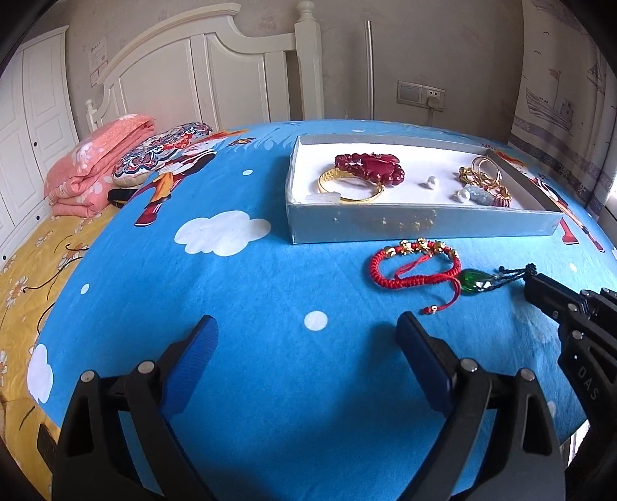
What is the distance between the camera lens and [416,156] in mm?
273

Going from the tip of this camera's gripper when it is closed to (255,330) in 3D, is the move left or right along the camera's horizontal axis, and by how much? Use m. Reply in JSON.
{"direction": "left", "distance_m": 0.029}

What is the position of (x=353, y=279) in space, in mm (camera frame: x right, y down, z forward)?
(29, 16, 146)

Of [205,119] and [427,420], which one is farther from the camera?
[205,119]

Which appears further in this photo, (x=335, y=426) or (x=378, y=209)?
(x=378, y=209)

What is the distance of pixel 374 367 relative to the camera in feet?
0.342

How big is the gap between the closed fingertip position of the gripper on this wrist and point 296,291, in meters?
0.018

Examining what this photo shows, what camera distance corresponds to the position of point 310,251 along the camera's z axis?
0.167 metres

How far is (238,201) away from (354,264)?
13.6 cm

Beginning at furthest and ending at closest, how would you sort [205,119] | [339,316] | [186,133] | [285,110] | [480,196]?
[205,119] → [285,110] → [186,133] → [480,196] → [339,316]

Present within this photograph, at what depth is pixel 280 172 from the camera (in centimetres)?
27.0

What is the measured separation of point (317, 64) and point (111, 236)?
0.779m

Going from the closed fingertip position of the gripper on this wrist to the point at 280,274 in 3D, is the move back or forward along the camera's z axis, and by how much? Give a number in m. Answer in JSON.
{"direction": "forward", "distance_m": 0.022}

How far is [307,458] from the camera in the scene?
74 mm

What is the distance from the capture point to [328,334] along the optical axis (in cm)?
12.0

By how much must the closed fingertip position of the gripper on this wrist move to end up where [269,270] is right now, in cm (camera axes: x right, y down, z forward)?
(-2.5, -2.4, 2.6)

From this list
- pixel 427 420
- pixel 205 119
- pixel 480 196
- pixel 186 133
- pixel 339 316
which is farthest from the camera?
pixel 205 119

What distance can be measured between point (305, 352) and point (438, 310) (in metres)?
0.081

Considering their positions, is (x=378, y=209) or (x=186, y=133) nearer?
(x=378, y=209)

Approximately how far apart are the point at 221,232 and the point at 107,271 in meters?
0.125

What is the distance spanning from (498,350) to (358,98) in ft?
2.847

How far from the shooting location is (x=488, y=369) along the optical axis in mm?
91

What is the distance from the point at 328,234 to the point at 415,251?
65mm

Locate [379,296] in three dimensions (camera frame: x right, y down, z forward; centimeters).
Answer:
(4.2, 2.6, 13.5)

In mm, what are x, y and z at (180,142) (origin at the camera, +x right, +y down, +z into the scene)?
(-361, -318, 553)

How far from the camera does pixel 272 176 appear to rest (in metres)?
0.264

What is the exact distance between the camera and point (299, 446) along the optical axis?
78mm
